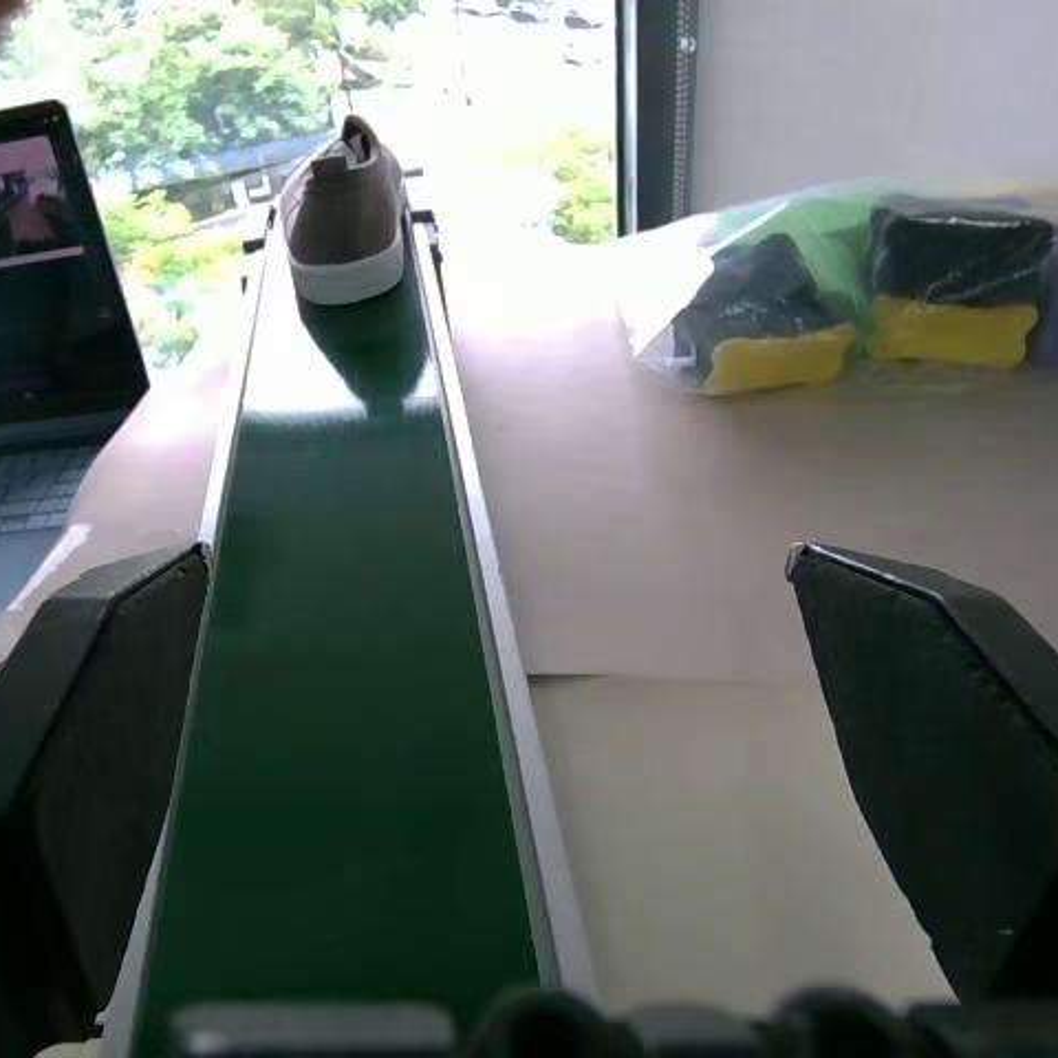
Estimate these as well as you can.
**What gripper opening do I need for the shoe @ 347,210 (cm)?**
That'd be about 6 cm.

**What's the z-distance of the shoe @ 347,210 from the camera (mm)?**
375 mm.

